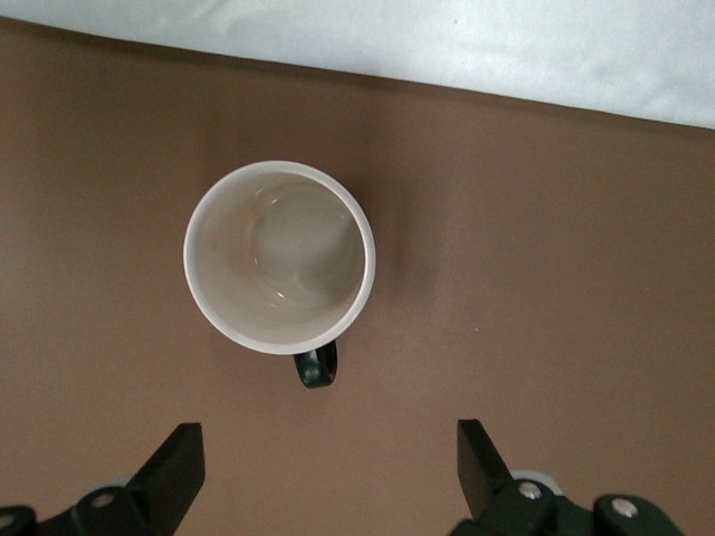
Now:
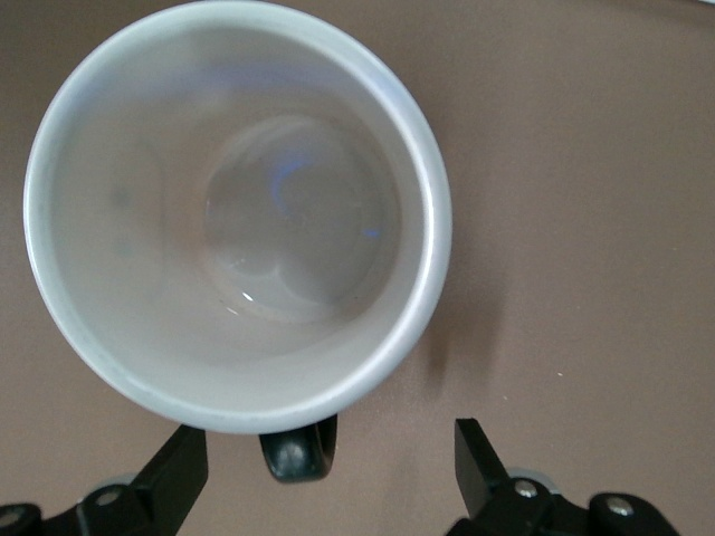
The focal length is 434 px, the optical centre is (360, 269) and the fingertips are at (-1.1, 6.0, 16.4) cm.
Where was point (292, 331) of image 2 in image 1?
[307, 312]
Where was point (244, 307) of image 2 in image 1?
[278, 301]
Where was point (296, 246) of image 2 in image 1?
[306, 261]
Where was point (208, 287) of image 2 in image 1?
[257, 290]
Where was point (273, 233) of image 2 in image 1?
[292, 255]
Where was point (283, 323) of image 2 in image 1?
[302, 308]
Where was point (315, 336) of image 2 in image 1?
[321, 313]
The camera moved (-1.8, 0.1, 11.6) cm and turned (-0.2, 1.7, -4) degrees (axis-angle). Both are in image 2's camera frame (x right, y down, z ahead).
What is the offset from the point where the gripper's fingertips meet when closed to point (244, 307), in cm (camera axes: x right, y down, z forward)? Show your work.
Match in image 1: (278, 301)
Lens distortion: small, but there's too little parallax to triangulate reliably
Depth ≈ 17.7 cm
Right of the camera = (x − centre x) × depth ÷ focal length = (244 − 360) × 17.7 ÷ 434 = -4.7 cm
Down from the camera = (y − centre y) × depth ÷ focal length = (307 − 269) × 17.7 ÷ 434 = 1.5 cm
From the fingertips = (right, down, depth) − fingertips = (-4.7, 1.5, 17.7) − (-1.1, 6.0, 16.4) = (-3.6, -4.5, 1.3) cm
If I closed now, would that point be between the fingertips? no
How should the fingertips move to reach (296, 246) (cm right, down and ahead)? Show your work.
Match in image 1: (306, 261)
Lens distortion: small
With the camera's turn undone = (306, 261) rotated by (0.2, -1.7, 4) degrees = (294, 255)
Parallax in y = 255 − 246 = 9 px, too small to triangulate
Depth ≈ 18.0 cm
Right of the camera = (x − centre x) × depth ÷ focal length = (296 − 360) × 18.0 ÷ 434 = -2.7 cm
Down from the camera = (y − centre y) × depth ÷ focal length = (246 − 269) × 18.0 ÷ 434 = -1.0 cm
From the fingertips = (right, down, depth) − fingertips = (-2.7, -1.0, 18.0) − (-1.1, 6.0, 16.4) = (-1.6, -7.0, 1.6) cm
If I closed now, would that point be between the fingertips? no
